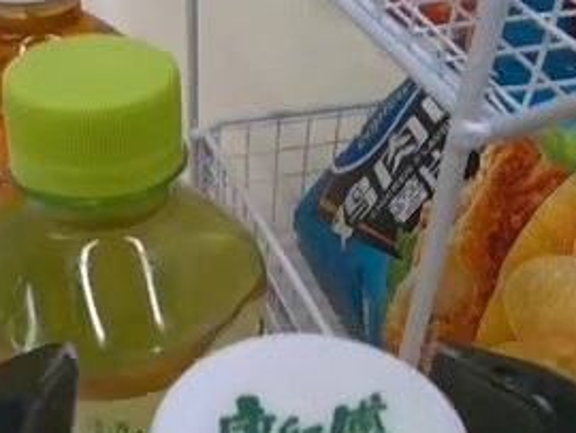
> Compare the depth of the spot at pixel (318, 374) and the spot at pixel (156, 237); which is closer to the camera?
the spot at pixel (318, 374)
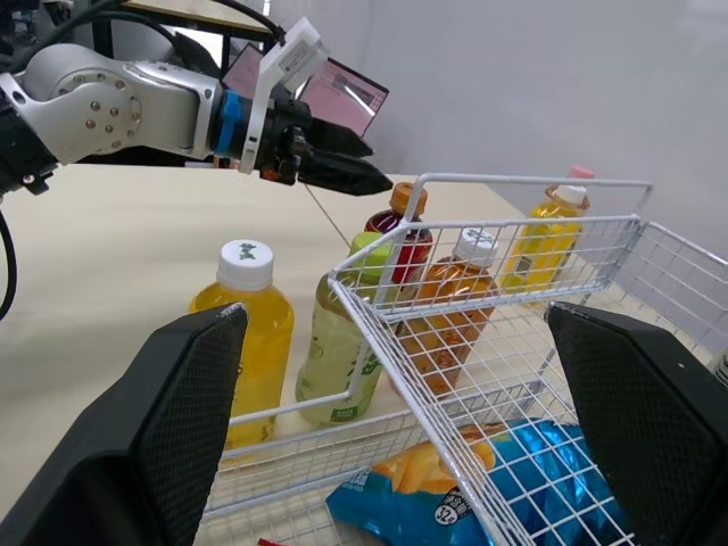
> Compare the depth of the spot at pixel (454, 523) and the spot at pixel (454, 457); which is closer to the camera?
the spot at pixel (454, 457)
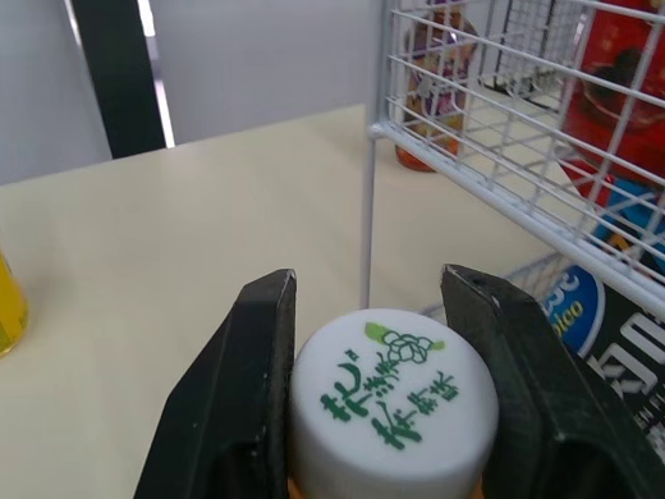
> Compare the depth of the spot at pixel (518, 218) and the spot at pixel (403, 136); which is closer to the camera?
the spot at pixel (518, 218)
